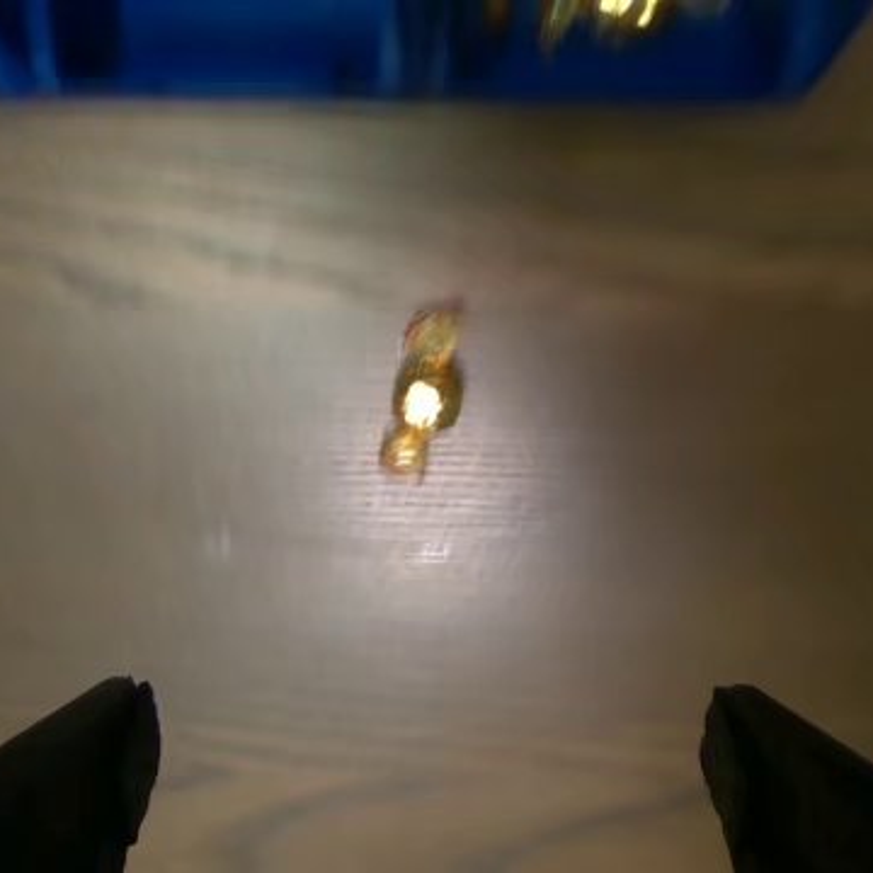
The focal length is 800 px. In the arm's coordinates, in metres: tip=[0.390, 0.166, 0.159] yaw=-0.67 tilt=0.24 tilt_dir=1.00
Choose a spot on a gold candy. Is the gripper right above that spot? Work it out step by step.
Gold candy: pixel (423, 418)
Where the gripper would land: (460, 404)
Offset right in the picture ≈ -0.013 m
Offset up in the picture ≈ -0.004 m
Picture right, in the arm's axes = (cos(yaw), sin(yaw)) = (cos(-0.67), sin(-0.67)) = (0.784, -0.621)
Picture up, in the arm's axes = (-sin(yaw), cos(yaw)) = (0.621, 0.784)
Move = offset right · picture right + offset up · picture up = -0.013 · (0.784, -0.621) + (-0.004) · (0.621, 0.784) = (-0.013, 0.005) m
Target = tip + move = (0.390, 0.166) + (-0.013, 0.005) = (0.377, 0.171) m
Distance to move = √((-0.013)² + 0.005²) = 0.014 m
Lined up (within 0.02 m)? 0.014 < 0.02, so yes
